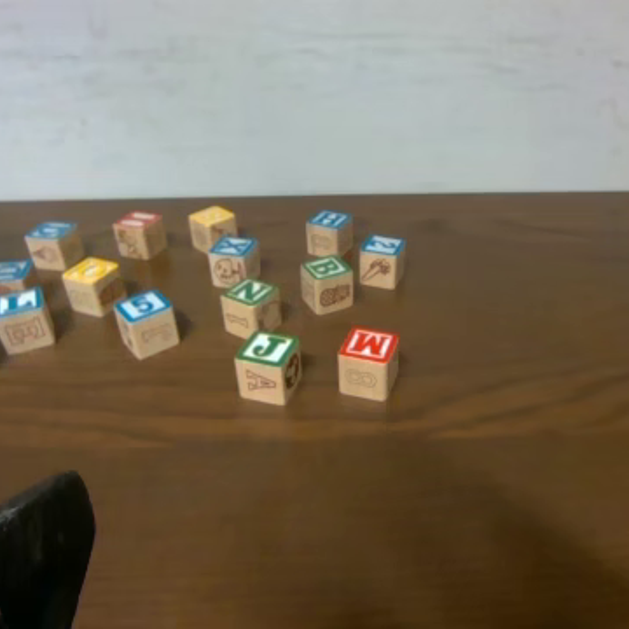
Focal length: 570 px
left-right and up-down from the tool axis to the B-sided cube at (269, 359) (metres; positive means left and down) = (0.06, 0.09)
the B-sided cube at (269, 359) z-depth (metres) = 0.33
